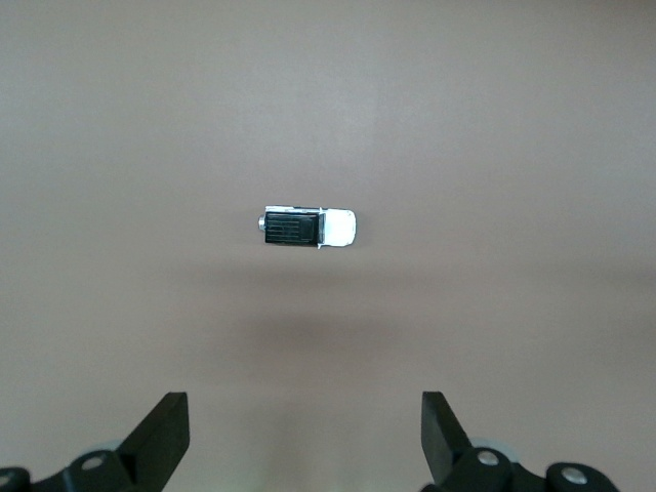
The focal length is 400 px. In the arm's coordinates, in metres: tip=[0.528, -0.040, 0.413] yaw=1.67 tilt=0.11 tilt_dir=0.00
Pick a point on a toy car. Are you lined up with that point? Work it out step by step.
Toy car: pixel (297, 226)
Going straight down, the gripper lands at: (326, 238)
Offset right in the image ~ -0.038 m
Offset up in the image ~ 0.020 m
Image right, in the arm's axes = (cos(yaw), sin(yaw)) = (cos(1.67), sin(1.67)) = (-0.099, 0.995)
Image up, in the arm's axes = (-sin(yaw), cos(yaw)) = (-0.995, -0.099)
Move = offset right * image right + offset up * image up = -0.038 * (-0.099, 0.995) + 0.020 * (-0.995, -0.099) = (-0.016, -0.040) m
Goal = tip + move = (0.528, -0.040) + (-0.016, -0.040) = (0.512, -0.080) m
Length of the move = sqrt((-0.016)**2 + (-0.040)**2) = 0.043 m
Lined up (within 0.02 m)? 0.043 >= 0.02, so no
